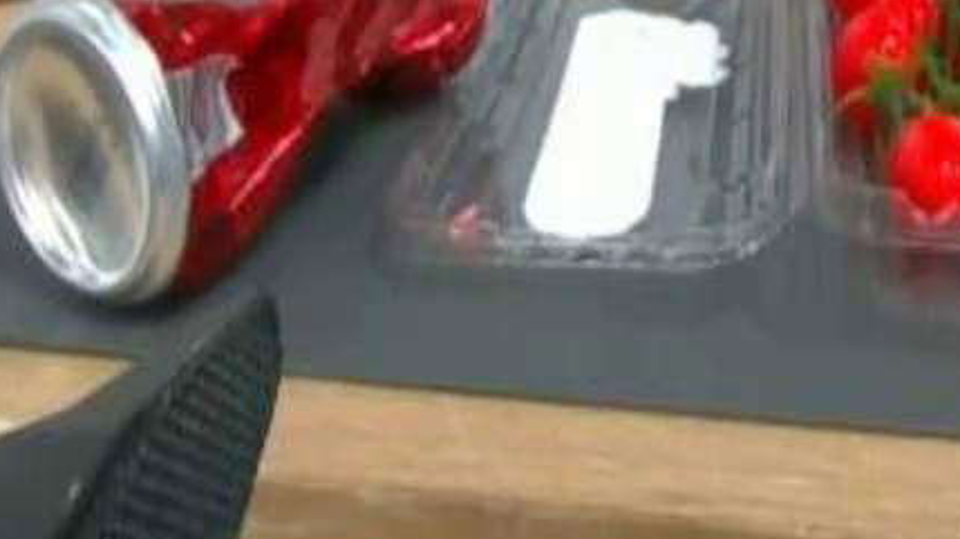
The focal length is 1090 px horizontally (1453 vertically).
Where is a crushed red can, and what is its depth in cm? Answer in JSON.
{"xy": [153, 119], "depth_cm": 23.6}
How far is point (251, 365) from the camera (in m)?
0.11
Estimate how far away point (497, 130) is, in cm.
32.9
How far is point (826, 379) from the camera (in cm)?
25.7
